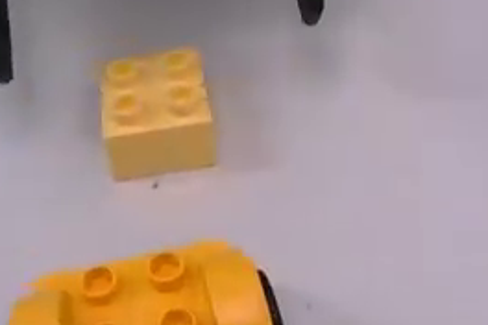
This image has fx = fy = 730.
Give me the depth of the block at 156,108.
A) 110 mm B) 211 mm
B
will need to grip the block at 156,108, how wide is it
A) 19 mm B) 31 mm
B
